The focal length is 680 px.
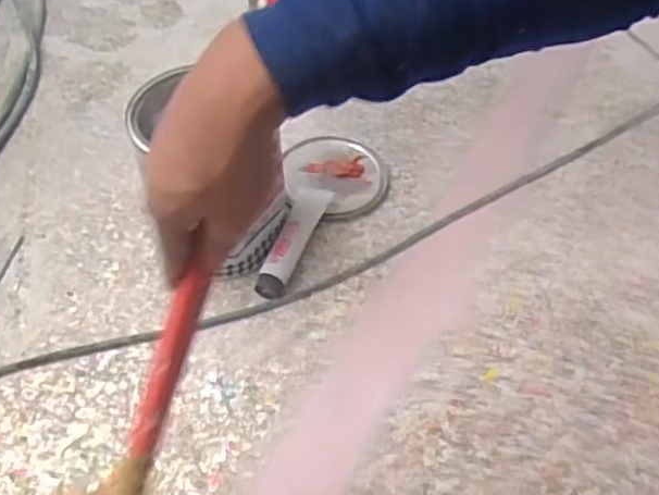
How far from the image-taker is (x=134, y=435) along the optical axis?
18.49 inches

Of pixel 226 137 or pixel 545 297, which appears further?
pixel 545 297

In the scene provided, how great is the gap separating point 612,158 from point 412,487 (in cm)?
57.5

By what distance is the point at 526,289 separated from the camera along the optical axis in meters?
0.850

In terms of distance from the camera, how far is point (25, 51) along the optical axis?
44.63 inches

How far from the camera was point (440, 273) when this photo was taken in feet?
2.819

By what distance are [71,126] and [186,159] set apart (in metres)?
0.781

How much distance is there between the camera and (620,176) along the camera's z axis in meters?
0.974

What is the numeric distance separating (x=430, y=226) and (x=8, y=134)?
0.648 m

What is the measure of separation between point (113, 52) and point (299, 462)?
794 mm

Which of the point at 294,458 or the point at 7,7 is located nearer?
the point at 294,458

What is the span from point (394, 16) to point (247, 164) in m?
0.095

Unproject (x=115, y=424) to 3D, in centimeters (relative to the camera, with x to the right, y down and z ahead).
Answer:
(-23.0, 19.1, 72.6)

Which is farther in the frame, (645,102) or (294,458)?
(645,102)

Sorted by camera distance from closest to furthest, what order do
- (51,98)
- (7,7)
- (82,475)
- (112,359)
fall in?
(82,475) → (112,359) → (51,98) → (7,7)

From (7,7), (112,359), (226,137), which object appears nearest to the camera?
(226,137)

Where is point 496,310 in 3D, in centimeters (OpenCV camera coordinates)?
(19.9, 7.5, 83.0)

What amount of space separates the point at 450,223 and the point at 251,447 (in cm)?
39.3

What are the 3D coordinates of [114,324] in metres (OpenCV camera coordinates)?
(-0.256, 0.092, 0.804)

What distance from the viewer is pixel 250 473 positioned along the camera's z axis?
0.694m

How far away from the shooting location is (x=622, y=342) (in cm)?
80.2

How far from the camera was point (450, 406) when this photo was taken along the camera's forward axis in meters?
0.746

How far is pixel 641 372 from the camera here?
77.9 centimetres
